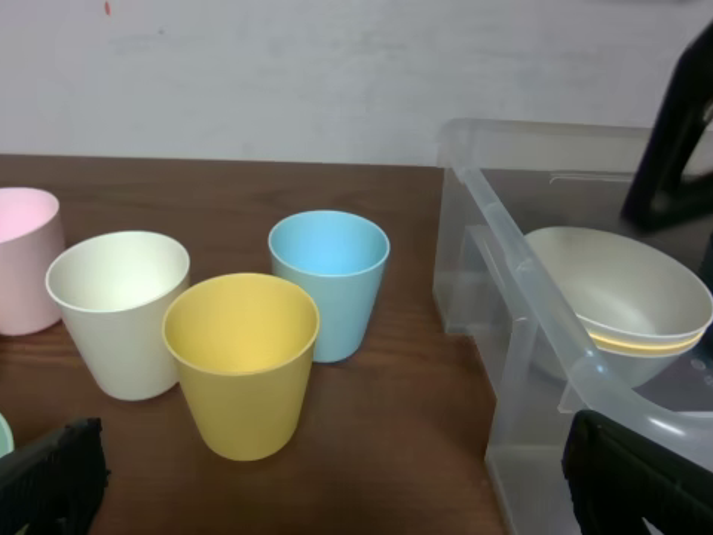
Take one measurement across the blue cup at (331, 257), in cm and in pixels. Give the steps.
True size ~ 8.9 cm
Endpoints: (310, 211), (365, 330)
Size in the image = sqrt((365 - 310)**2 + (330 - 211)**2) = 131 px
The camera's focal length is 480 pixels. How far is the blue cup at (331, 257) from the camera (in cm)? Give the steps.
Distance = focal length * true size / size in the image = 480 * 8.9 / 131 = 32.6 cm
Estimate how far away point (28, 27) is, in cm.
51.2
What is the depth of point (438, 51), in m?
0.532
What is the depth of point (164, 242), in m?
0.293
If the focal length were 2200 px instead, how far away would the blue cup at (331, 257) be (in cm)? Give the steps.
Distance = focal length * true size / size in the image = 2200 * 8.9 / 131 = 149.5 cm
